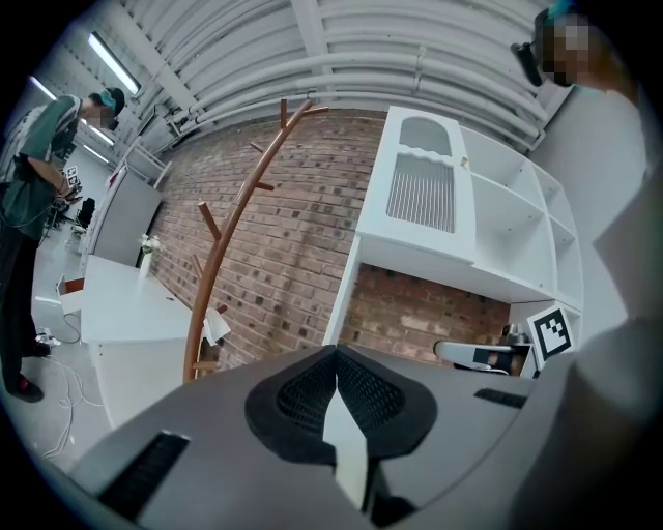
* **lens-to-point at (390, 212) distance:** 365mm
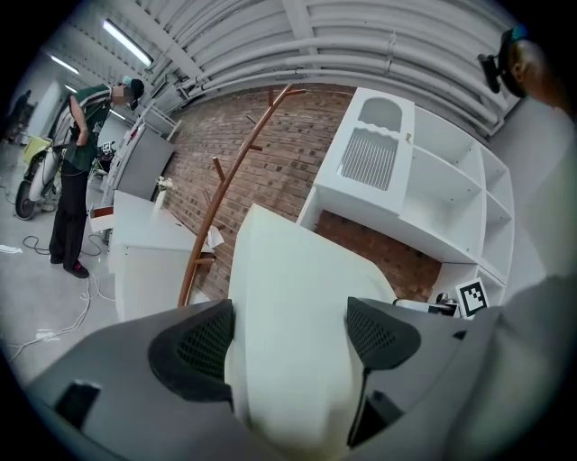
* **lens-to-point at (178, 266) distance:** 671mm
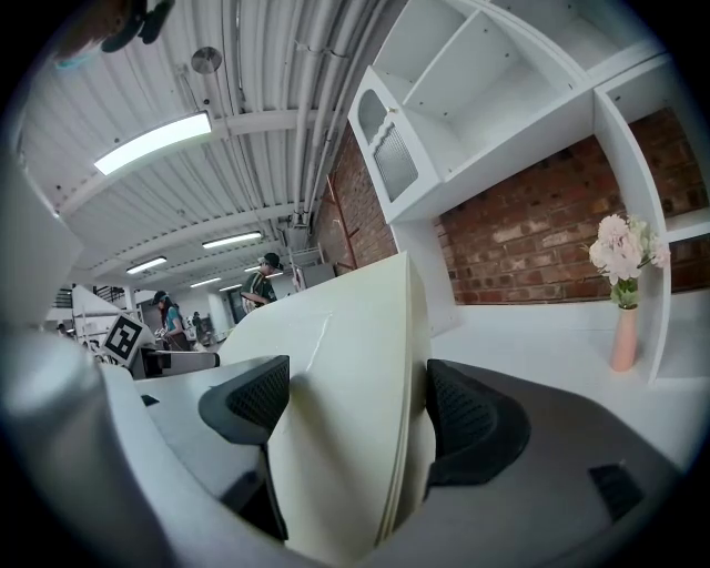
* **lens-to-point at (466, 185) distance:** 428mm
